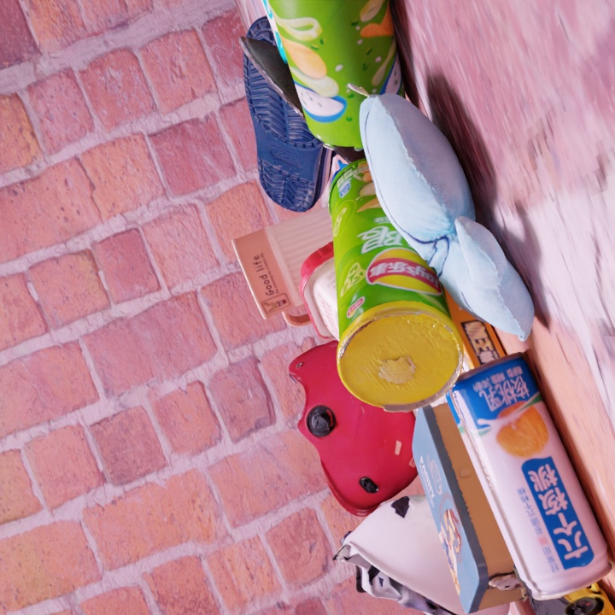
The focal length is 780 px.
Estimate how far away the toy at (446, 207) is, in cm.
43.3
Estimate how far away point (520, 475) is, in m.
0.433
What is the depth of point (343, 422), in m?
0.958
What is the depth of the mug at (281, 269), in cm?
77.3
